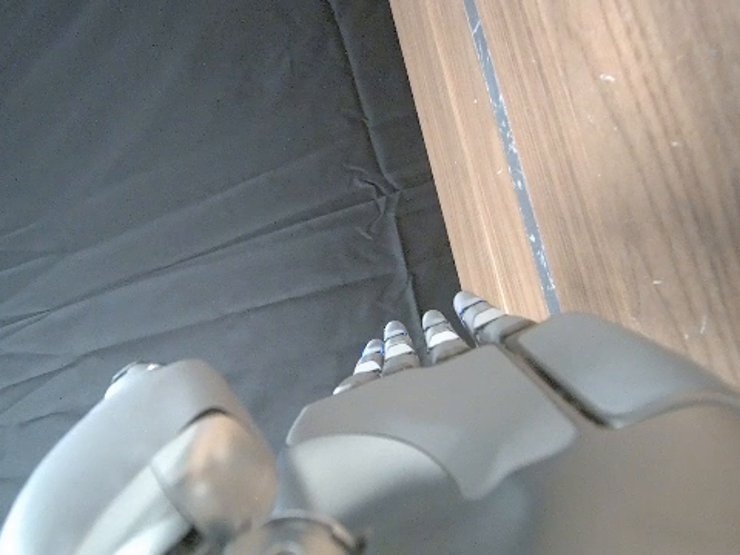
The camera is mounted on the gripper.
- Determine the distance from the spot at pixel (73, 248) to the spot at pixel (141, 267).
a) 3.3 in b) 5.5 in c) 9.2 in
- b
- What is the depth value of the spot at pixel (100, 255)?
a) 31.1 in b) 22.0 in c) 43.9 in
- b
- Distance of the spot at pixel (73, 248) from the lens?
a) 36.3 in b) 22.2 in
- b
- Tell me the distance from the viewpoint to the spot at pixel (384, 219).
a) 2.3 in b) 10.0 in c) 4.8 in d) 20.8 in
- d
